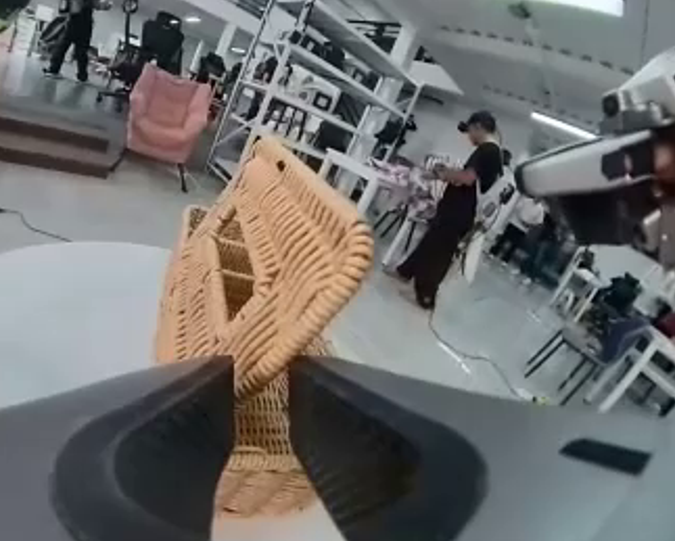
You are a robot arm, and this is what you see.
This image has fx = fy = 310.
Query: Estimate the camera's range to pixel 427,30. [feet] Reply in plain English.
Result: Roughly 11 feet from the viewpoint.
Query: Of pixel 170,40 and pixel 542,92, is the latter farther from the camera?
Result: Yes.
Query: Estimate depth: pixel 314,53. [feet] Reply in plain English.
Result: It's roughly 8 feet from the lens.
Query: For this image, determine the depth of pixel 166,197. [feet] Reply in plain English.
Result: Pixel 166,197 sits about 6 feet away.
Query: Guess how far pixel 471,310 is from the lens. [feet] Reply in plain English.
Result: Approximately 10 feet.
